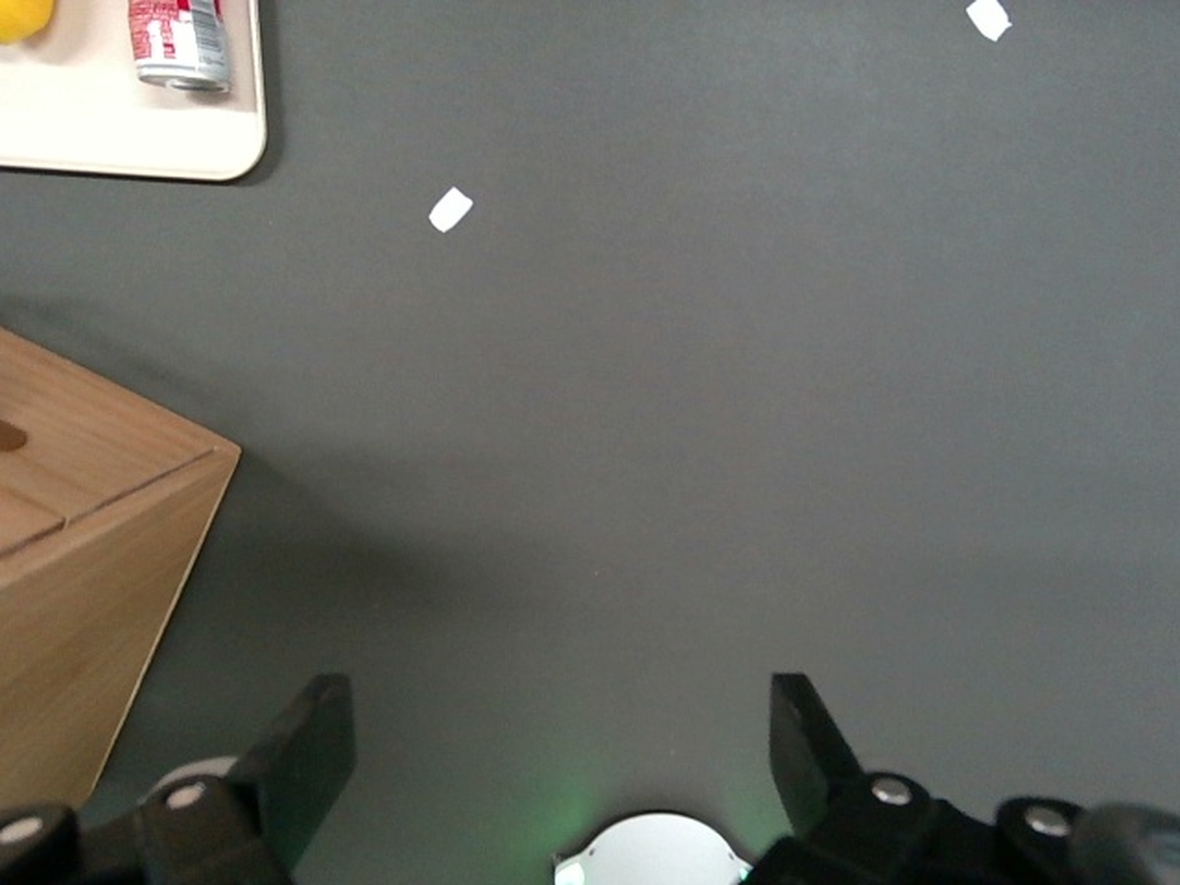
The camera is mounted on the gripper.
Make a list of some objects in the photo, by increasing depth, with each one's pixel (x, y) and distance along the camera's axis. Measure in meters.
1. wooden box: [109, 498]; 0.402 m
2. soda can: [181, 45]; 0.417 m
3. white tray: [72, 98]; 0.466 m

